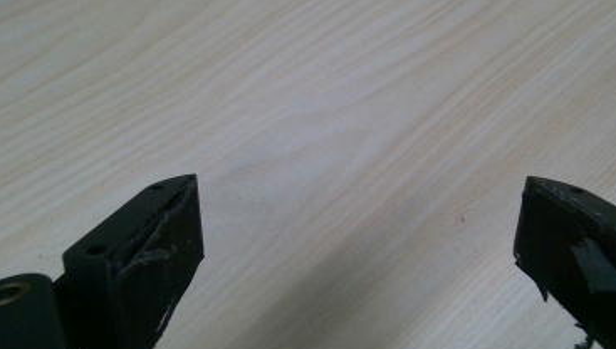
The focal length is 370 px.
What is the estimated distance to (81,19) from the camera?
7.94 inches

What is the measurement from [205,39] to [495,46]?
0.522ft

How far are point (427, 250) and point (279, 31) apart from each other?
0.450ft

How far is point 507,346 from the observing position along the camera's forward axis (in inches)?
5.61

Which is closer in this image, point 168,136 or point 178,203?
point 178,203

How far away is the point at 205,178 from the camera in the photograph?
169 mm

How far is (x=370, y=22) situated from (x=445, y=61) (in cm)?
4.7

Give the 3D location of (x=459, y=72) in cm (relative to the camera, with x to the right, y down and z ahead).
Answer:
(8.1, -5.4, 19.0)

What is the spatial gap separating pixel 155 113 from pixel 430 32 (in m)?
0.152

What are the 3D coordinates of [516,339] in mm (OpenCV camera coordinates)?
(85, 67, 143)

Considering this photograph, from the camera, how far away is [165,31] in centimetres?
19.9

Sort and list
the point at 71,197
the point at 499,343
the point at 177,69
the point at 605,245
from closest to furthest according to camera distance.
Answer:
the point at 605,245 < the point at 499,343 < the point at 71,197 < the point at 177,69

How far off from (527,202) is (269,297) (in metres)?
0.104

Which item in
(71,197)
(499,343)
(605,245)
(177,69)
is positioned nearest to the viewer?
(605,245)

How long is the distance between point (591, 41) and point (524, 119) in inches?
2.86

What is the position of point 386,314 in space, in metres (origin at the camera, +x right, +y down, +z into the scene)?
(0.032, 0.057, 0.147)

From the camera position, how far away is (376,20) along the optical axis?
0.662ft

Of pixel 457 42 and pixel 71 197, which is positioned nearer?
pixel 71 197

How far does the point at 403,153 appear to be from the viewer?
6.81 inches

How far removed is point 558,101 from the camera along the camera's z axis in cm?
18.3

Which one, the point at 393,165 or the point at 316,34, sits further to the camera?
the point at 316,34

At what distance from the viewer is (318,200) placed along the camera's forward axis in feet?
0.541

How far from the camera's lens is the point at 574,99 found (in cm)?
18.4
